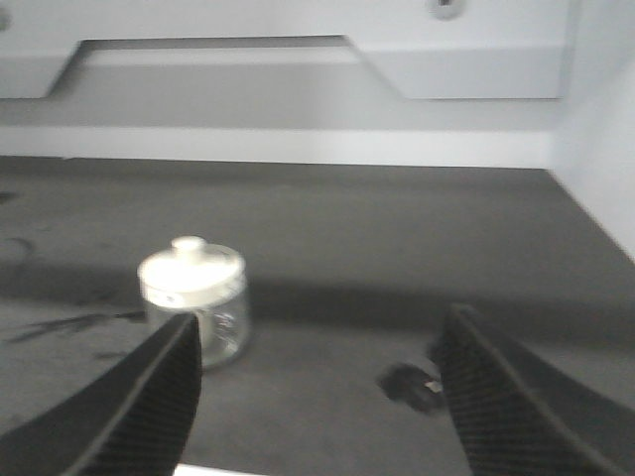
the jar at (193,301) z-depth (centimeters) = 35
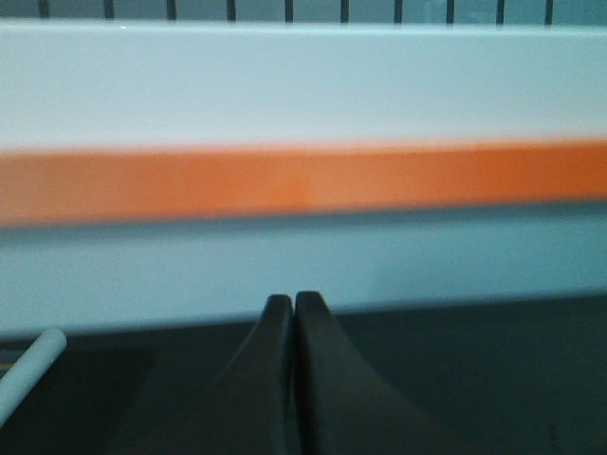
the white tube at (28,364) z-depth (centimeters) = 56
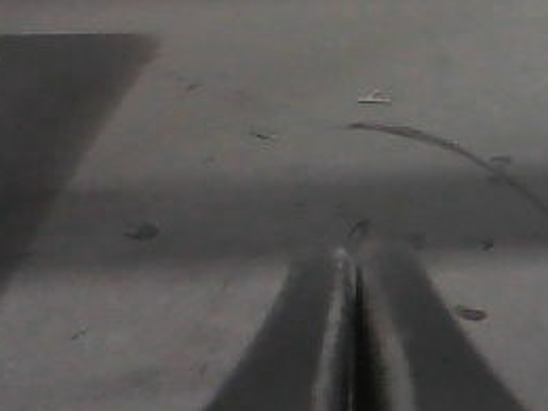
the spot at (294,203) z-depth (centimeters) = 53
